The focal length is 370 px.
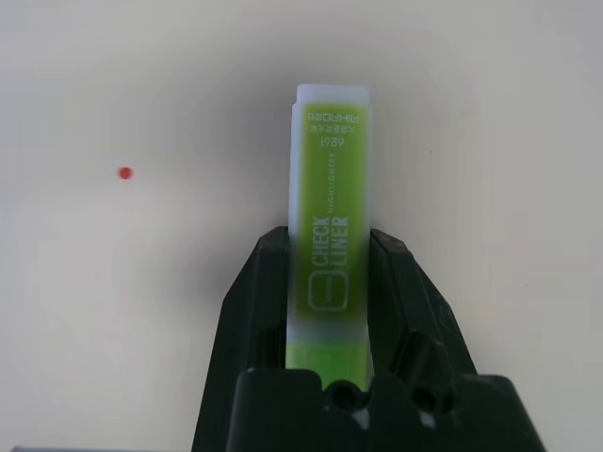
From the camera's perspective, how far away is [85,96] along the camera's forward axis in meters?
0.125

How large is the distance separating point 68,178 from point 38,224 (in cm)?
1.8

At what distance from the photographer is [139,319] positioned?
0.402 ft

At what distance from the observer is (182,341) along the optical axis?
123 millimetres

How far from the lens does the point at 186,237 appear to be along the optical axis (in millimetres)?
124

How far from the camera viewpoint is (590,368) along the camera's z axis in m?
0.121

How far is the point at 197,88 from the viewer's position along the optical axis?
12.5 centimetres

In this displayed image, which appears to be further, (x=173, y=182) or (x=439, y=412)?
(x=173, y=182)

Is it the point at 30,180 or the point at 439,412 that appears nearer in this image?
the point at 439,412

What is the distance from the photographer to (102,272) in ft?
0.404

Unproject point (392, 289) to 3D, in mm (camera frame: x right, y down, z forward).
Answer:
(22, 15, 89)

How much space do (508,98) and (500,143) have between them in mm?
16

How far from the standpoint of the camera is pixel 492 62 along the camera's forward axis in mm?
124

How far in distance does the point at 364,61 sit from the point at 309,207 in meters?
0.056

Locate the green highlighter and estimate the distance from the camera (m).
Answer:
(331, 235), 0.107 m

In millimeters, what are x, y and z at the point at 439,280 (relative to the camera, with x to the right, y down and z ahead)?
(46, 17, 123)

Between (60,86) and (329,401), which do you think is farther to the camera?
(60,86)

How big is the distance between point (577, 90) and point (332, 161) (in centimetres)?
8.9
